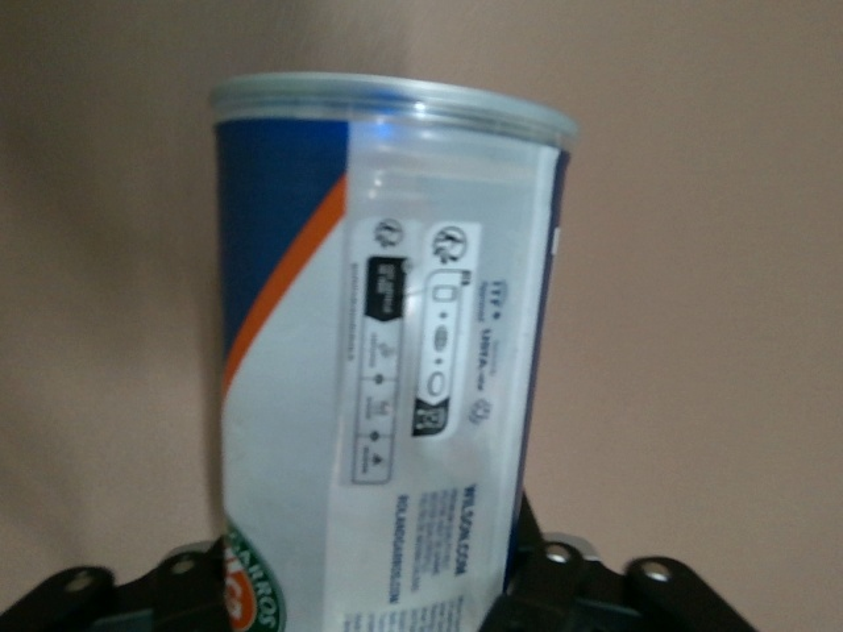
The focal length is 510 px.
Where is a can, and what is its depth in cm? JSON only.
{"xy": [390, 204], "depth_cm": 8.8}
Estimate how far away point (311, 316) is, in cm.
9.0
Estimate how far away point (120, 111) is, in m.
0.178
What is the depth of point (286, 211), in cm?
8.7
